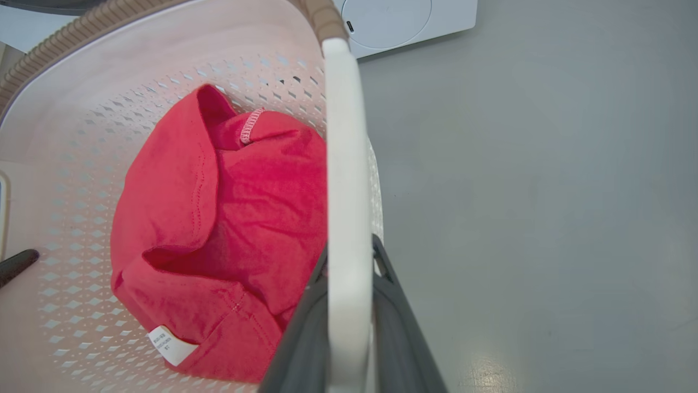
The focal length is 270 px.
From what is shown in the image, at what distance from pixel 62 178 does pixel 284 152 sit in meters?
0.19

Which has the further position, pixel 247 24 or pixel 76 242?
pixel 76 242

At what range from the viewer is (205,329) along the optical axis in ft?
0.53

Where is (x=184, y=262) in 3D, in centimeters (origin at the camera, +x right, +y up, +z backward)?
(-10.5, -4.2, -16.6)

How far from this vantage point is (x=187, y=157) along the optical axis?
17.7 cm

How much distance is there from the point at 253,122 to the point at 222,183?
0.146 ft

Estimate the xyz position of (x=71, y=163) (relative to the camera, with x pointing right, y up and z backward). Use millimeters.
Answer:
(-220, 26, -199)

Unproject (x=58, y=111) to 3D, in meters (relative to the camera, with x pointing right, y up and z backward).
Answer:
(-0.202, 0.060, -0.172)

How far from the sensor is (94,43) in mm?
139

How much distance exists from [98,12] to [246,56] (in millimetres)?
74

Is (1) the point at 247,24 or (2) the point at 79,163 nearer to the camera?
(1) the point at 247,24

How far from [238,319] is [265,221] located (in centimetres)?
6.1

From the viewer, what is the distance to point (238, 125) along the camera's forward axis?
0.18m

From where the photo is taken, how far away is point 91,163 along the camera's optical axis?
0.21 m

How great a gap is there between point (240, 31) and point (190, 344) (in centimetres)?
18.6

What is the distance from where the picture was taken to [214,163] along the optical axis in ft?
0.55

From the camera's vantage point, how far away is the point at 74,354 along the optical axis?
0.18 meters

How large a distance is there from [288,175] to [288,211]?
0.074ft

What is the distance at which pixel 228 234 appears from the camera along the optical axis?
16.8cm

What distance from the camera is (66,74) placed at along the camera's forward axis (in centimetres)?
15.3
